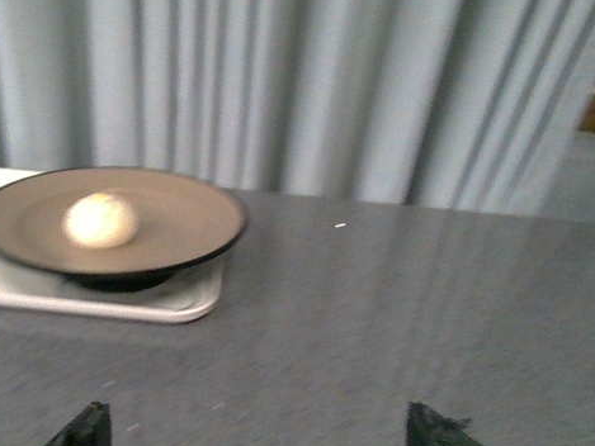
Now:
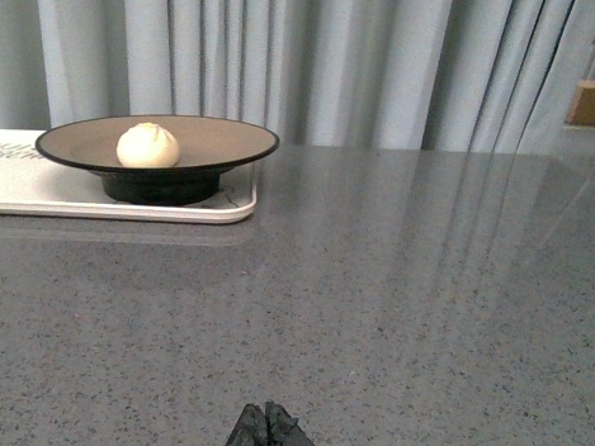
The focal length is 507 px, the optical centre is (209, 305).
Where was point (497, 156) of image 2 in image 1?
[483, 218]
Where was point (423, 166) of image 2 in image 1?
[404, 231]
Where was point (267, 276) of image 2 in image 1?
[218, 414]
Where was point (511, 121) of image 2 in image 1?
[499, 180]
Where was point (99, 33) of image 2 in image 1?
[61, 62]
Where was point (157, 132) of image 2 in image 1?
[112, 206]
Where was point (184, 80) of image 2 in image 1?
[153, 118]
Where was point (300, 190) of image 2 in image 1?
[268, 267]
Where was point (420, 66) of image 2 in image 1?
[407, 119]
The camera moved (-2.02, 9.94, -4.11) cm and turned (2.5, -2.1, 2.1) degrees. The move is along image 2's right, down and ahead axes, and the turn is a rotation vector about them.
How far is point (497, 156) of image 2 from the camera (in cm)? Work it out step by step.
Same point in image 1: (483, 218)
Lens distortion: small
Without the rotation = (483, 218) rotated by (-2.5, 2.1, -2.1) degrees = (502, 229)
Disparity in y = 229 − 156 = 73 px
Pixels from centre = 229 − 305 = -76 px
Depth = (focal length × move down − pixels from centre × move ahead) / disparity = (507 × 9.94 − (-76) × (-4.11)) / 73 = (5039.58 − 312.36) / 73 = 4727.22 / 73 = 64.8 cm
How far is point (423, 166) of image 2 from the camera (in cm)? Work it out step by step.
Same point in image 1: (404, 231)
Lens distortion: small
Without the rotation = (404, 231) rotated by (-2.5, 2.1, -2.1) degrees = (422, 245)
Disparity in y = 245 − 166 = 79 px
Pixels from centre = 245 − 305 = -60 px
Depth = (focal length × move down − pixels from centre × move ahead) / disparity = (507 × 9.94 − (-60) × (-4.11)) / 79 = (5039.58 − 246.6) / 79 = 4792.98 / 79 = 60.7 cm
